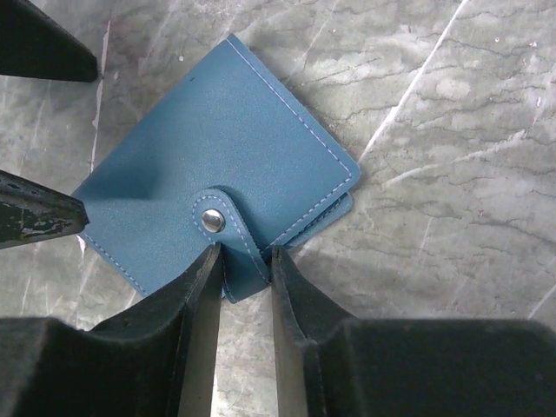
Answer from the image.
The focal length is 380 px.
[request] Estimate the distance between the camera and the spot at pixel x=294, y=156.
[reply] 136mm from the camera.
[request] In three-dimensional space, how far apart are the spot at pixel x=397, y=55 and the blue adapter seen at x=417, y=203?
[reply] The camera can't see the blue adapter from here.
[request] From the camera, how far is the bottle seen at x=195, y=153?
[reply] I don't see the bottle anywhere in the frame.
